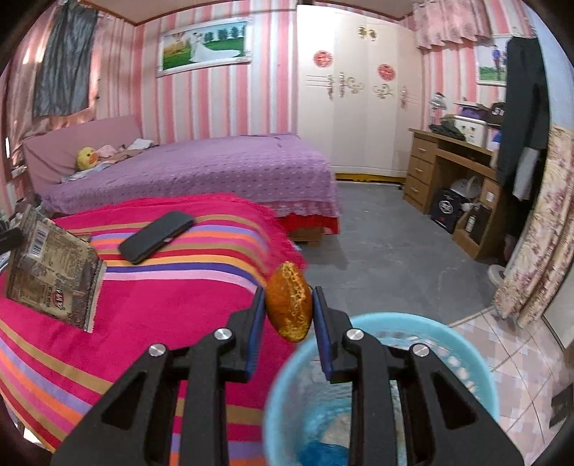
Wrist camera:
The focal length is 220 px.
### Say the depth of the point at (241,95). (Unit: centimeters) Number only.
241

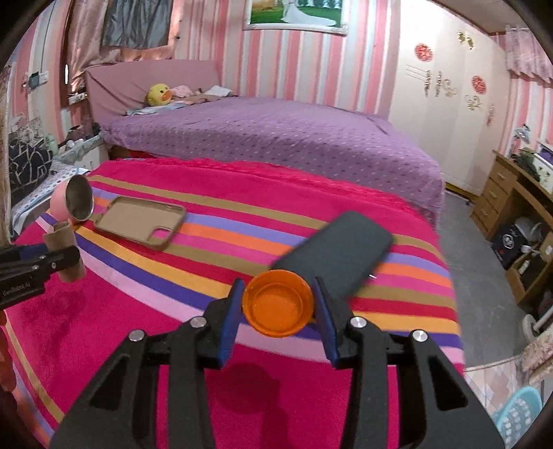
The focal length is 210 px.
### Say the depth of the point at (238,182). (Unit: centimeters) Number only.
32

